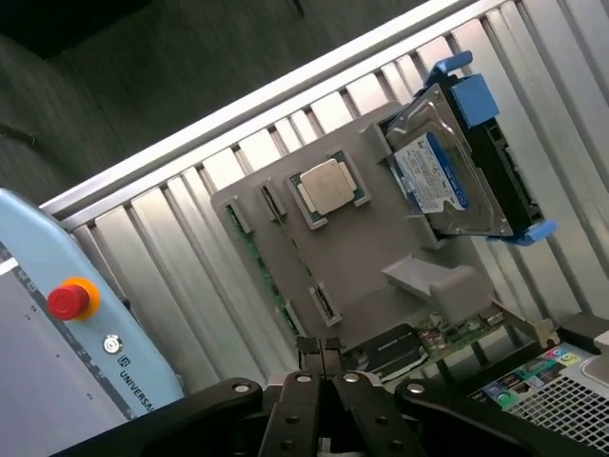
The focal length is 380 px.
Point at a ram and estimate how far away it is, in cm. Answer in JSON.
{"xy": [254, 258], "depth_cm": 34.4}
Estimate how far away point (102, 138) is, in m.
1.169
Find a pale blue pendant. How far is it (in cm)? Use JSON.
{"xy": [57, 352], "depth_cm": 32.8}
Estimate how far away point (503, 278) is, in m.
0.379
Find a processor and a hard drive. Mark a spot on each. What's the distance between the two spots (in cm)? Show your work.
Processor: at (326, 186), depth ≈ 34.9 cm
Hard drive: at (442, 176), depth ≈ 26.4 cm
Gap across the image ≈ 7.7 cm
Depth gap = 34.9 − 26.4 = 8.5 cm
Straight-line distance = √(gap across the image² + depth gap²) = √(7.7² + 8.5²) = 11.5 cm
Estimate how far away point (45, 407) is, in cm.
33.1
